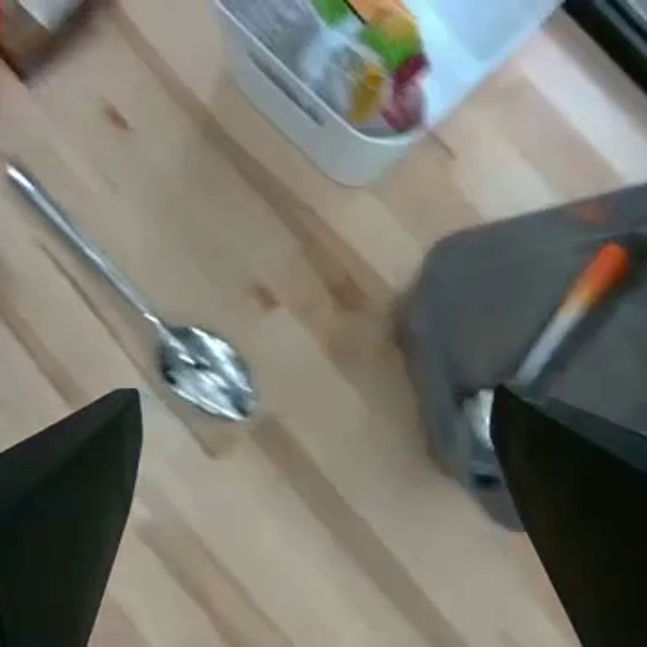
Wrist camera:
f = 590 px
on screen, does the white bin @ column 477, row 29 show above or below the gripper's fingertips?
above
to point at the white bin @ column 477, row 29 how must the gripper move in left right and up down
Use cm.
right 11.9cm / up 9.9cm
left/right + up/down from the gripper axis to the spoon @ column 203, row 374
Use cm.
left 5.1cm / down 8.9cm
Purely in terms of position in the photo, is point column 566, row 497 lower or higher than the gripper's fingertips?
lower
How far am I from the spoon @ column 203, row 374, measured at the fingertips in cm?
22.7cm
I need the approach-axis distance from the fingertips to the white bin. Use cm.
32.1cm
